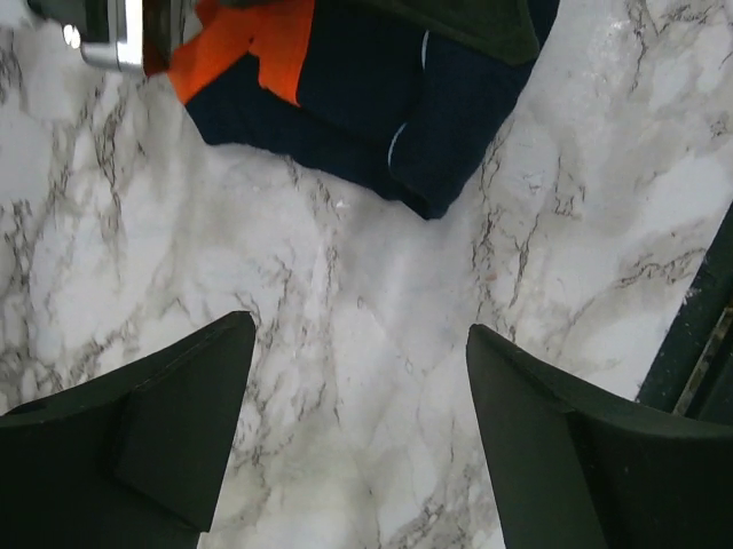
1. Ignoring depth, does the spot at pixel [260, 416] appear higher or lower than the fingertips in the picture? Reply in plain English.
The spot at pixel [260, 416] is lower in the picture.
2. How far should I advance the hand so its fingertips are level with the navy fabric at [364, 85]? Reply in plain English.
11.3 cm.
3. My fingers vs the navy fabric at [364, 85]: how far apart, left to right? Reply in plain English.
Something like 0.4 cm to the right.
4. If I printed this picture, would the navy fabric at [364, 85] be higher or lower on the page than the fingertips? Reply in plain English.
In the picture, the navy fabric at [364, 85] appears higher than the fingertips.
